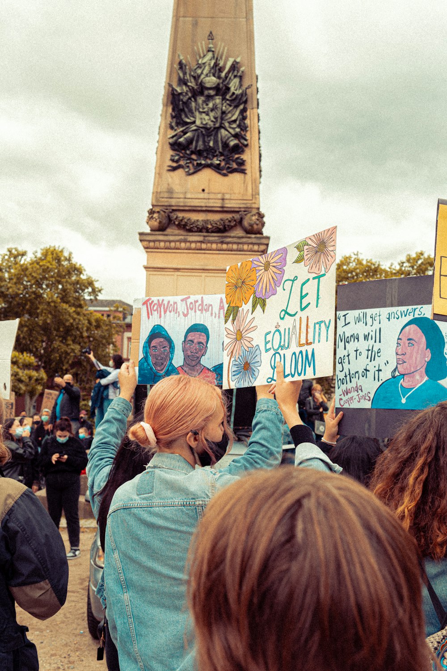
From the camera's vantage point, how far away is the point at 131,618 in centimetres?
161

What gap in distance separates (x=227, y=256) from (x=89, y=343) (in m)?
28.7

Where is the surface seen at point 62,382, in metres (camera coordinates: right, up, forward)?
(-2.33, -0.68, 8.99)

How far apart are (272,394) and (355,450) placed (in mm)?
470

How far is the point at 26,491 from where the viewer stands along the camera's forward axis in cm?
211

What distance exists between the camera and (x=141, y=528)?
1591 mm

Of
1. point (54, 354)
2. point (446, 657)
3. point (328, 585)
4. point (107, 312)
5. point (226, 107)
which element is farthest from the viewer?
point (107, 312)

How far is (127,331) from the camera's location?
2635 inches

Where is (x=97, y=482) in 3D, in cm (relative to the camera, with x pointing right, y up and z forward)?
(-49, -57, 240)

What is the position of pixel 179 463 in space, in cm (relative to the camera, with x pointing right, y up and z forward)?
(-12, -36, 173)

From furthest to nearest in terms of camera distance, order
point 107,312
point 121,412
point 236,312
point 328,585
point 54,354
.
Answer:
point 107,312
point 54,354
point 236,312
point 121,412
point 328,585

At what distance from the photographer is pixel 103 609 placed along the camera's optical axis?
289cm

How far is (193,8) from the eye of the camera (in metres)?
9.17

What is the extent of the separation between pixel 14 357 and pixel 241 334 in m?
31.1

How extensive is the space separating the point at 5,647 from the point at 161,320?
249cm

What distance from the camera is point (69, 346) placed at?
1369 inches

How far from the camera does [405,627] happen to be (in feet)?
2.47

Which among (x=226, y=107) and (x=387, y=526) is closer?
(x=387, y=526)

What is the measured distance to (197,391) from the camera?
1800 mm

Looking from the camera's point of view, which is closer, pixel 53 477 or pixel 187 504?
pixel 187 504

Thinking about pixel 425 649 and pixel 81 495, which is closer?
pixel 425 649

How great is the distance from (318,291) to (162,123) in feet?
22.8

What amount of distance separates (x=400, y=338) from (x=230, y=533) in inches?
103
